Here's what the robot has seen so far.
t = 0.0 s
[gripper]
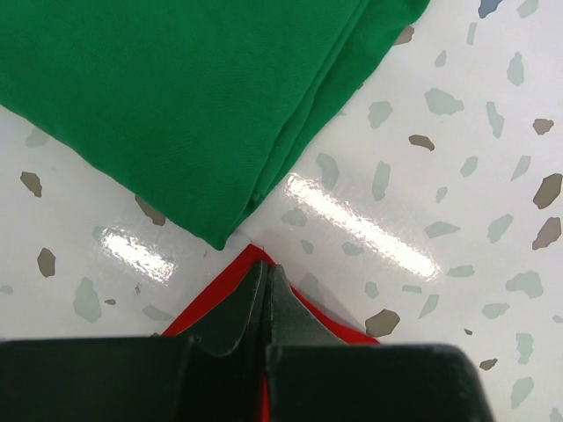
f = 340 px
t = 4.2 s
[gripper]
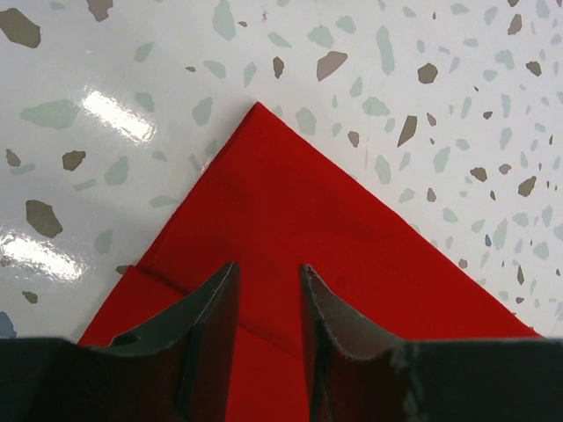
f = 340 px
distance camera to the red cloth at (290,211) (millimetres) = 215
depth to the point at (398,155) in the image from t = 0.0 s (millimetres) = 170
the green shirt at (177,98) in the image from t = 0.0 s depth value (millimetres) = 132
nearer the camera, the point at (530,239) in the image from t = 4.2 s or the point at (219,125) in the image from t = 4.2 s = point at (219,125) in the image from t = 4.2 s
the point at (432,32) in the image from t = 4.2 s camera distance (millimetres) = 248
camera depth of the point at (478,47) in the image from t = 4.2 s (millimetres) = 265
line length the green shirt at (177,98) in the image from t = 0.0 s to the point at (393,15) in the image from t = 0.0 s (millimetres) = 102
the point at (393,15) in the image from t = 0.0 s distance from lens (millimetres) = 151
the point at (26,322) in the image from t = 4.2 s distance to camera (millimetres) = 172
